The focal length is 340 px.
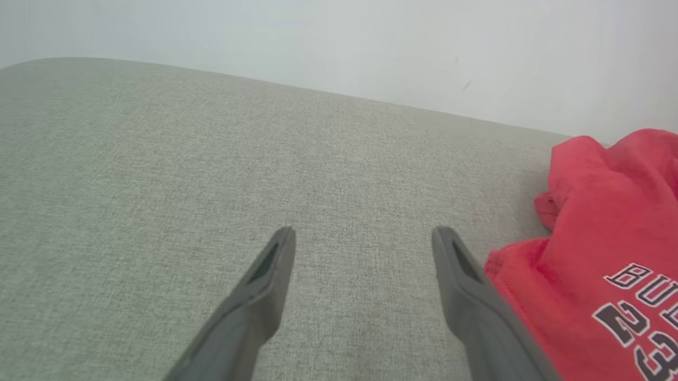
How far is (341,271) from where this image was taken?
18.6cm

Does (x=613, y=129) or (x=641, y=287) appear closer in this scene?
(x=641, y=287)

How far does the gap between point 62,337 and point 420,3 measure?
583mm

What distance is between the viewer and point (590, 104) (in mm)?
607

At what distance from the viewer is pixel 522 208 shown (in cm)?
25.9

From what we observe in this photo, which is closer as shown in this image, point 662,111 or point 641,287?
point 641,287

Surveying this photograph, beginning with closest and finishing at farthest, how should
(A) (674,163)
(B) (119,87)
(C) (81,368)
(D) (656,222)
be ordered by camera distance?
(C) (81,368)
(D) (656,222)
(A) (674,163)
(B) (119,87)

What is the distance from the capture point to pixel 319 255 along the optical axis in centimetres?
19.3

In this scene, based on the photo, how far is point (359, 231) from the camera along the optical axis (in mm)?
212

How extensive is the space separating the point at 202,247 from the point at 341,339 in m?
0.091

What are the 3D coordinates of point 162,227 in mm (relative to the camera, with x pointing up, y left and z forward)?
(-21, 99, 193)

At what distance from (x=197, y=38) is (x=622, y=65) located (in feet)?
2.362

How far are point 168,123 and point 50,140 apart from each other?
7.9 cm

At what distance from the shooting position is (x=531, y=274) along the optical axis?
15.9cm

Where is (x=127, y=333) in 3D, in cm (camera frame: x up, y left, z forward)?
(-6.4, 9.4, 14.6)

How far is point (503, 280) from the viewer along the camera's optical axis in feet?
0.531

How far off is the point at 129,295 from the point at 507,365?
167 mm

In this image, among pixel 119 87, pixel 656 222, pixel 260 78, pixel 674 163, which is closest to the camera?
pixel 656 222

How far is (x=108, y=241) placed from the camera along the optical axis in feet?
0.594

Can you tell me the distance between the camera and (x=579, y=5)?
0.528 m

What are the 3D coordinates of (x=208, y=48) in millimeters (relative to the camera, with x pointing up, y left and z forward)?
(225, 206, 569)

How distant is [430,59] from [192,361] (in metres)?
0.602

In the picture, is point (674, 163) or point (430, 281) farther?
point (674, 163)
